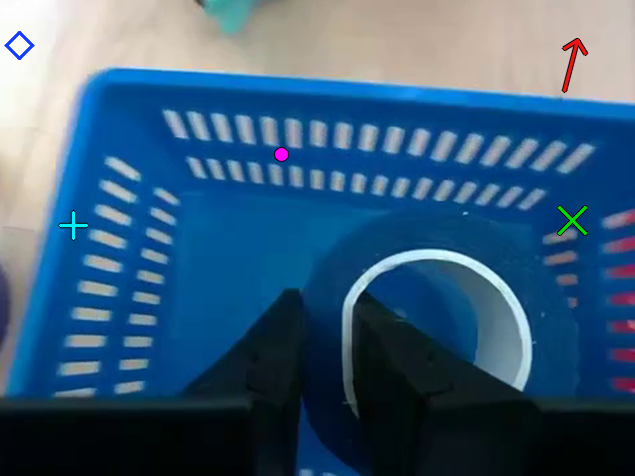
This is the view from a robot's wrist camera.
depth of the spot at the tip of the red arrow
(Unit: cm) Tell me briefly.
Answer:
17 cm from the camera.
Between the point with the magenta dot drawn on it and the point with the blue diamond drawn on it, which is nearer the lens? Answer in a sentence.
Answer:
I'd say the point with the magenta dot drawn on it.
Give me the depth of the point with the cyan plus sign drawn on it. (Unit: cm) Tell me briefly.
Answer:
Maybe 10 cm.
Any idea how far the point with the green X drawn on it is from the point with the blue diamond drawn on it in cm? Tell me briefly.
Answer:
roughly 23 cm
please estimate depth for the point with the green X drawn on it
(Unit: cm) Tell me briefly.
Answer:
14 cm, roughly.
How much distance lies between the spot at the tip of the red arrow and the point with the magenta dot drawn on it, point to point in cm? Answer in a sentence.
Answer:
It's about 13 cm.
